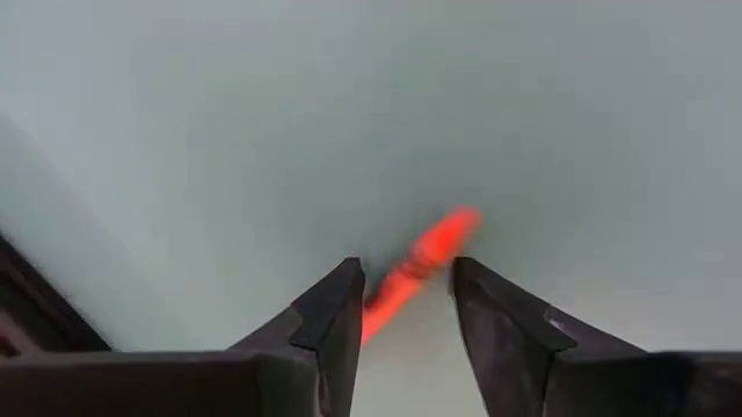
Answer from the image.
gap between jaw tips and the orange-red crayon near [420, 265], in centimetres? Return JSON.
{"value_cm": 0.7}
